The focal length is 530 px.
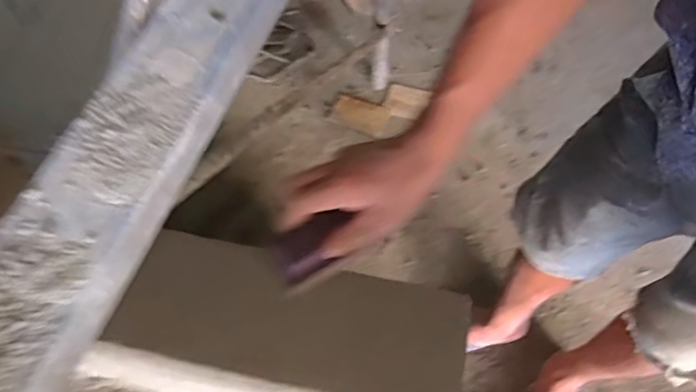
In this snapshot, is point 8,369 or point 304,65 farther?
point 304,65

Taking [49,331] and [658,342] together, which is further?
[658,342]

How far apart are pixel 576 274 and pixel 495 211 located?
0.583 meters

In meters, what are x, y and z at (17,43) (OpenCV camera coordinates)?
(-0.625, -0.288, 0.993)

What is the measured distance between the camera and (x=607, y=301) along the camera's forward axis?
4.095 ft

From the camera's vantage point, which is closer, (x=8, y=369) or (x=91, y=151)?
(x=8, y=369)

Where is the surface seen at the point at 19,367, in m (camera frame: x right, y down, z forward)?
(-0.173, 0.090, 0.286)

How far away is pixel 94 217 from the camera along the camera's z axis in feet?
1.069

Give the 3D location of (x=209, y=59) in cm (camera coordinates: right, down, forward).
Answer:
(-10.1, -10.0, 38.3)

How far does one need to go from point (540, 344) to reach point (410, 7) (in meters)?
1.074

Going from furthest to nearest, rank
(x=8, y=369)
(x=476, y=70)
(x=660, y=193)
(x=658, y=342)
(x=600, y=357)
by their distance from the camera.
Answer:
1. (x=600, y=357)
2. (x=658, y=342)
3. (x=660, y=193)
4. (x=476, y=70)
5. (x=8, y=369)

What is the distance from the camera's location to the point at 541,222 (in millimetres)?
797

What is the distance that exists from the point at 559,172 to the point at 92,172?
2.008 ft

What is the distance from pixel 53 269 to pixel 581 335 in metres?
1.172

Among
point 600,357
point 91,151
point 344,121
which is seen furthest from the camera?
point 344,121

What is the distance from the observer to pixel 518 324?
1144 mm

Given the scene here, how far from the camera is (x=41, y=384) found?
0.945 ft

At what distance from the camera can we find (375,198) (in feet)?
1.480

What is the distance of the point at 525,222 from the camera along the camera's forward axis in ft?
2.724

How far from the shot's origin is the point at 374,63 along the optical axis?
1564 mm

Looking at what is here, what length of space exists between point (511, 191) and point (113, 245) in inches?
48.41

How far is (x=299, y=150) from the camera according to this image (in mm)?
1456

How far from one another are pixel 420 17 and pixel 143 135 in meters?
1.465
